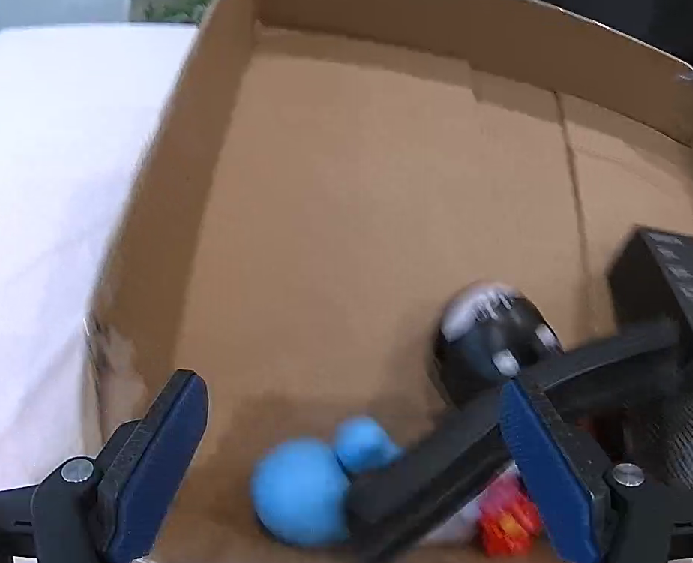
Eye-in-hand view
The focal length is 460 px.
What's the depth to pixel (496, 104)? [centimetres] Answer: roughly 32.0 cm
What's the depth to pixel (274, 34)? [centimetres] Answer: roughly 30.8 cm
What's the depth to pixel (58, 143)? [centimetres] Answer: roughly 38.9 cm
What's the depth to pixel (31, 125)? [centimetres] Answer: roughly 40.5 cm
